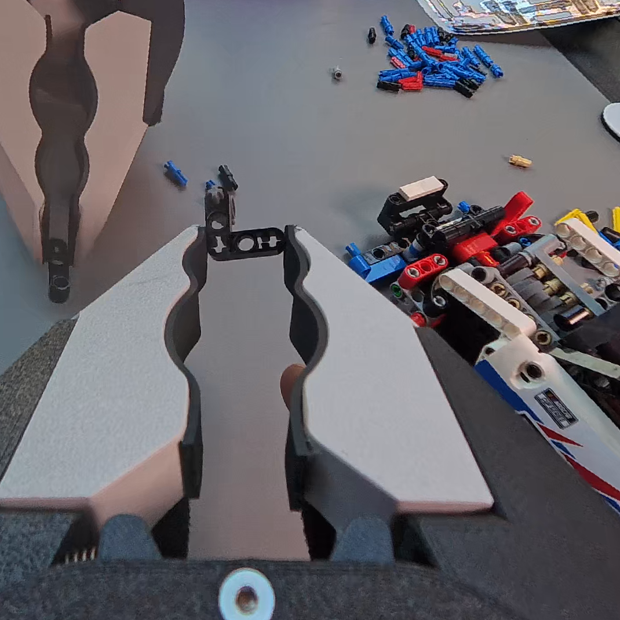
**So how far away from us is the surface at [190, 465] in this picture?
(A) 11.2cm
(B) 7.3cm
(C) 25.9cm
(D) 17.0cm**
B

**For this image, is the surface at [155, 355] less than 5cm away from the camera?
(A) Yes
(B) No**
B

**Now determine: the surface at [367, 386] or the surface at [190, 153], which is farther from the camera?
(A) the surface at [367, 386]
(B) the surface at [190, 153]**
B

**Looking at this photo, what's the depth of the surface at [479, 405]?
(A) 8.3cm
(B) 4.6cm
(C) 15.1cm**
A

**Compared with the surface at [152, 504], is the surface at [345, 341] farther from the camera?
(A) Yes
(B) No**
A

**Could you tell me how far apart the surface at [479, 405] and the surface at [345, 341] really are?
(A) 2.5cm
(B) 1.4cm
(C) 0.8cm**
A

**What distance is there between the surface at [190, 153] and the surface at [152, 504]?
(A) 21.7cm
(B) 31.5cm
(C) 15.0cm**
A

